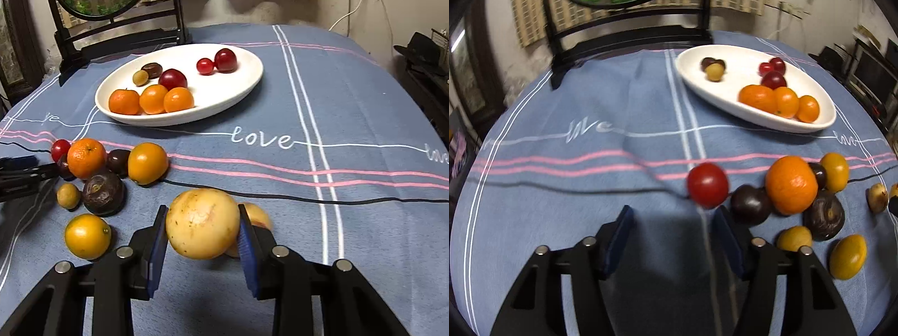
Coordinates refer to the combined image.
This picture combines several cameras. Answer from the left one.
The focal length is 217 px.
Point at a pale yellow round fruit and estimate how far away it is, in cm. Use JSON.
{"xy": [202, 224], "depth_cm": 9.1}
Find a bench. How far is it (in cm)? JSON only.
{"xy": [364, 95], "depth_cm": 24.3}
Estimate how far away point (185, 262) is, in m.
0.147
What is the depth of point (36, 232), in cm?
17.2
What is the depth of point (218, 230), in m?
0.091
